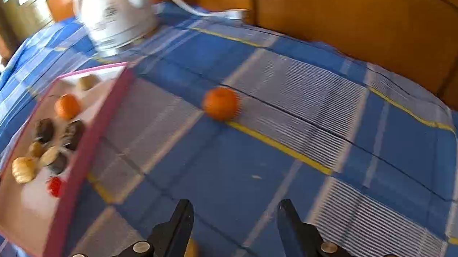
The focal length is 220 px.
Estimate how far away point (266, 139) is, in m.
0.244
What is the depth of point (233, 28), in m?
0.384
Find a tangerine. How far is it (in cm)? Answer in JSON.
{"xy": [220, 103], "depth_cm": 24.0}
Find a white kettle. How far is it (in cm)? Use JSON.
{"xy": [115, 10], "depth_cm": 31.3}
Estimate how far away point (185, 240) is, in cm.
9.5
